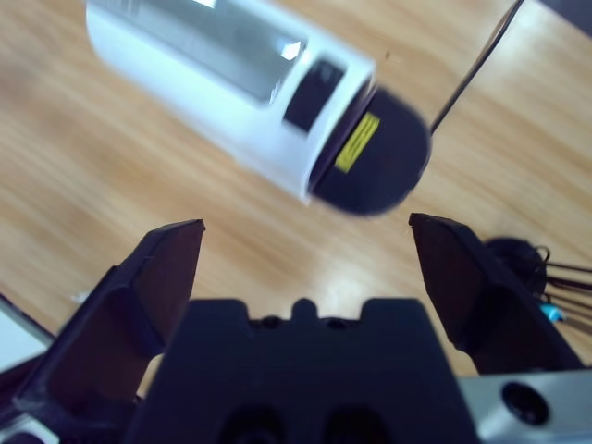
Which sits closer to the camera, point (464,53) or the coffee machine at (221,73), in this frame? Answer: coffee machine at (221,73)
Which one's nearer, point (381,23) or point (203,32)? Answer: point (203,32)
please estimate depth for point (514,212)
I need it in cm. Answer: 37.6
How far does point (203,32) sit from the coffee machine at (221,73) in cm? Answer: 2.6
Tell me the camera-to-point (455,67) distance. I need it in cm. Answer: 37.3
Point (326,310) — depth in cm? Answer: 39.2
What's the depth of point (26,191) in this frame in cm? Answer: 40.8
